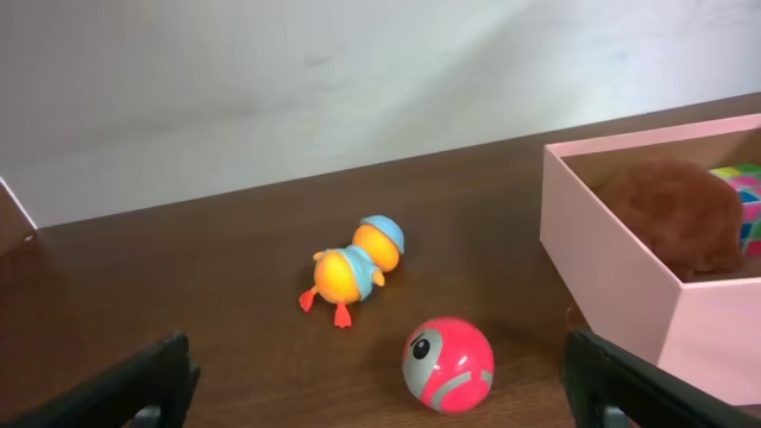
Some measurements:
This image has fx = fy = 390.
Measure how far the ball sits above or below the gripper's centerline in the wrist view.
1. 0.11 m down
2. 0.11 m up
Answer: 1
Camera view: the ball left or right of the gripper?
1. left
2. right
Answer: 2
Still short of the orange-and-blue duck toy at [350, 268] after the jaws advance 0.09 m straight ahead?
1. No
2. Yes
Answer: 2
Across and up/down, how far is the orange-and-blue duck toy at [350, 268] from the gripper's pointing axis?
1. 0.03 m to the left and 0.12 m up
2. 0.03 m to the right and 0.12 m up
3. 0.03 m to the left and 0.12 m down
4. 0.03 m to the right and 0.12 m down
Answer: 3
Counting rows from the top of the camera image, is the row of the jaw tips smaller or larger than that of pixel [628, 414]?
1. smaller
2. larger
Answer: 1
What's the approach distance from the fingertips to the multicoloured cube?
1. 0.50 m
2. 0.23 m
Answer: 2
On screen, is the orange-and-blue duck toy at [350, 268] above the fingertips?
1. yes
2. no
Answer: 1
